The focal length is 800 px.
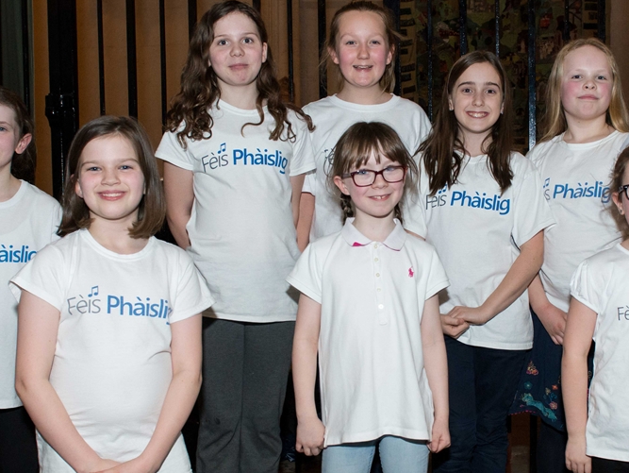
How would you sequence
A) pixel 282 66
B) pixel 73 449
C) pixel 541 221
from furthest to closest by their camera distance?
pixel 282 66
pixel 541 221
pixel 73 449

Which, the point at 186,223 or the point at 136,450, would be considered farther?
the point at 186,223

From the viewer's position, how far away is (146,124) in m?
4.89

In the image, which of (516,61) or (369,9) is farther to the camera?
(516,61)

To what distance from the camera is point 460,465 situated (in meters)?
2.49

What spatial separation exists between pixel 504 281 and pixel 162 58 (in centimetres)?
168

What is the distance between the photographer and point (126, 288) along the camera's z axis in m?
1.93

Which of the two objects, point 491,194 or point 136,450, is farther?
point 491,194

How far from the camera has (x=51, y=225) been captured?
2.43m

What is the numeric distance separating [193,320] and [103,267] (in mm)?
256

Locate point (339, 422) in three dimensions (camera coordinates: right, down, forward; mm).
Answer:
(65, 490, 2113)

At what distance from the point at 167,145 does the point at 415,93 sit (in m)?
3.12

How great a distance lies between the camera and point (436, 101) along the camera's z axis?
213 inches

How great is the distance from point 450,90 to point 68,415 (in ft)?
5.04

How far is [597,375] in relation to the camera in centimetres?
217

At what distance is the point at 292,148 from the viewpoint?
8.39 feet

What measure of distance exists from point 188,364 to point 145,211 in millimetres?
402

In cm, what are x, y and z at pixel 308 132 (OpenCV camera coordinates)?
(-2, -34, 263)

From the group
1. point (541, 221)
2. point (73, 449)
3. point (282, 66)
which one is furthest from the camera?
point (282, 66)

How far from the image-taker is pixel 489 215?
2489 millimetres

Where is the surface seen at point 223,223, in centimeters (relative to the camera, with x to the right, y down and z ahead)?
(-28, -4, 246)

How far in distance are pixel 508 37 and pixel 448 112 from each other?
301 cm

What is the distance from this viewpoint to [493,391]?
2526 mm
